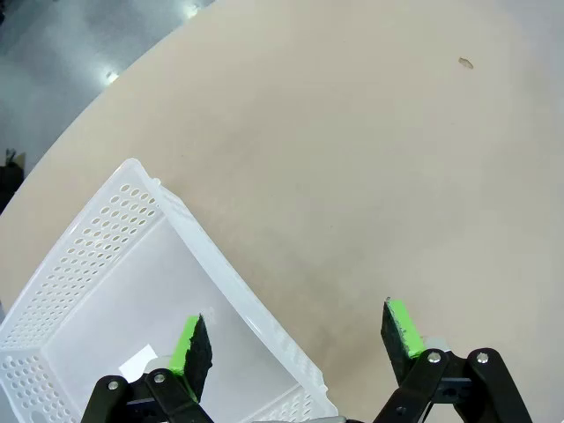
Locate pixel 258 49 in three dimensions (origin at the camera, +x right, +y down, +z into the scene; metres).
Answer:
(-0.022, -0.158, 0.276)

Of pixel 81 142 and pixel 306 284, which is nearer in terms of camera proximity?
pixel 306 284

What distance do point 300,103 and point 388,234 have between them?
131 mm

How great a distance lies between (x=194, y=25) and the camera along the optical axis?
292 millimetres

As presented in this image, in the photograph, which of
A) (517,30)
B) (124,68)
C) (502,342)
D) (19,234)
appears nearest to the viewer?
(502,342)

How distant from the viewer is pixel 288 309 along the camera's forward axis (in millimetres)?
241

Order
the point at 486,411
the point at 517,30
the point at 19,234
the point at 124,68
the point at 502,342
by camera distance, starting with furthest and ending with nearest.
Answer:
the point at 124,68
the point at 19,234
the point at 517,30
the point at 502,342
the point at 486,411

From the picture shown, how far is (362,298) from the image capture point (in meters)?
0.233

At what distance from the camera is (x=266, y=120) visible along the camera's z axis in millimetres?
264

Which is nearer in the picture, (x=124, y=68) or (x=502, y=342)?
(x=502, y=342)

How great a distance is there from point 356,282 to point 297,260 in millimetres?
49

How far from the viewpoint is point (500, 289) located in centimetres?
21.5

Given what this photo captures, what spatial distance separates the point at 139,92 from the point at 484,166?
1.096 ft

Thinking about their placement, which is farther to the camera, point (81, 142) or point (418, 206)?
point (81, 142)

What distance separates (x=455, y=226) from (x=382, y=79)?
139 mm

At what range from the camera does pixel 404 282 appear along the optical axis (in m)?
0.230

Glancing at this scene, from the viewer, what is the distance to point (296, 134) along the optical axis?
0.258 meters

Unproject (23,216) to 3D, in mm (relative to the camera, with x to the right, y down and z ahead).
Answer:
(-316, 0, 299)

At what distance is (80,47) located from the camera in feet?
4.659

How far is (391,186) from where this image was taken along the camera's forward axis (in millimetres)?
241

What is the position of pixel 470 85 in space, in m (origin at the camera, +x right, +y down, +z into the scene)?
(0.172, -0.119, 0.240)

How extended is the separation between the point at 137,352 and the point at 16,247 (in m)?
0.218

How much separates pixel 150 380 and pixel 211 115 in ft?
0.773
